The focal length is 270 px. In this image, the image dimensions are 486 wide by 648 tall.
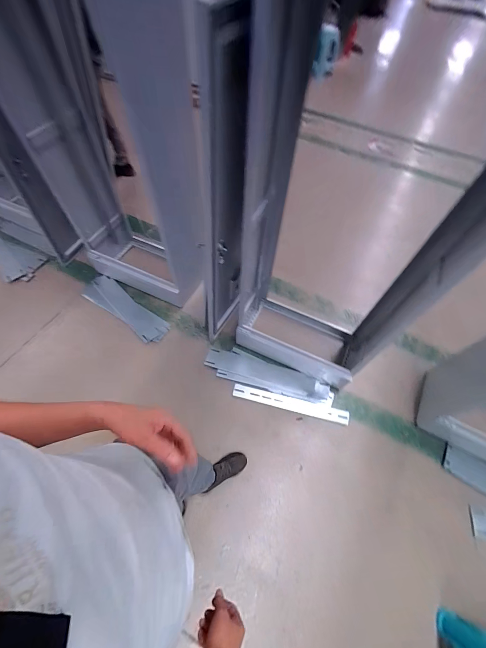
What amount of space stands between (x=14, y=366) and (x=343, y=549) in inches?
80.78

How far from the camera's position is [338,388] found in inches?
60.65

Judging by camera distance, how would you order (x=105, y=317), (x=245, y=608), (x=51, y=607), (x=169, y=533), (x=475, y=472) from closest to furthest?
(x=51, y=607) → (x=169, y=533) → (x=245, y=608) → (x=475, y=472) → (x=105, y=317)

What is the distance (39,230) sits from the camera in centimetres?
199.2

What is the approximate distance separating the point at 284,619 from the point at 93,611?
1296 millimetres

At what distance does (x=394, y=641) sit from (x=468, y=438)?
92.4 cm

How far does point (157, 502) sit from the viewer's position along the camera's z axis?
0.447 metres

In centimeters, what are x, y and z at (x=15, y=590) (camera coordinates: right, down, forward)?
(-15.5, 18.1, 18.0)

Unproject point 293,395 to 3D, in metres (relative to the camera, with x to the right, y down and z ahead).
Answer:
(0.293, 0.415, 1.526)

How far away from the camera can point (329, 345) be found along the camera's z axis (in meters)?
1.703

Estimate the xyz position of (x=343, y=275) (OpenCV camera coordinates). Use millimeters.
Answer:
(784, -372, 2093)

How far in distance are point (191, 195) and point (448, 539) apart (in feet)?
6.859

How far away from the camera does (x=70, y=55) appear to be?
4.043 ft

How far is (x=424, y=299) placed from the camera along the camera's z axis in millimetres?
1072

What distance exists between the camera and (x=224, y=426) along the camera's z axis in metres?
1.450

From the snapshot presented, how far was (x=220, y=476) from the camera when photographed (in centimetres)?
121.7

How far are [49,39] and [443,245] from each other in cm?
176.9

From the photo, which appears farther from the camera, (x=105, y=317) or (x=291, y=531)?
(x=105, y=317)

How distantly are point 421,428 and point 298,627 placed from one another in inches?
42.17

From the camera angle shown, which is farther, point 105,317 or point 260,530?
point 105,317

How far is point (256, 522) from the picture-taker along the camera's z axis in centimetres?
123.4

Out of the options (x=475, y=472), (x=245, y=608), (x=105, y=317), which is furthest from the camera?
(x=105, y=317)

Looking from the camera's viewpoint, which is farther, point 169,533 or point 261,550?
point 261,550
